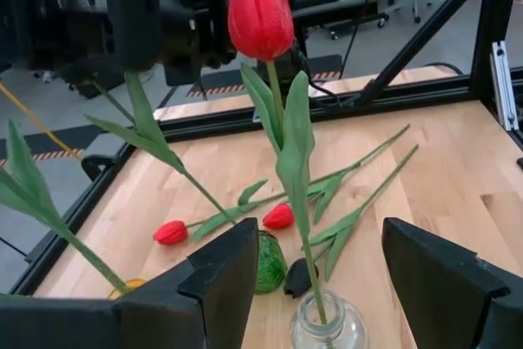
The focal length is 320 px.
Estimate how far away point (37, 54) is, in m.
0.167
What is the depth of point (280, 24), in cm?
16.4
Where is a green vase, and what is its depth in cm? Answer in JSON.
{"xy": [270, 265], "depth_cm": 36.6}
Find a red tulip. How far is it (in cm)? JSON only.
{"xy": [261, 27], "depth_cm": 16.1}
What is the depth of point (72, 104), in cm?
354.2
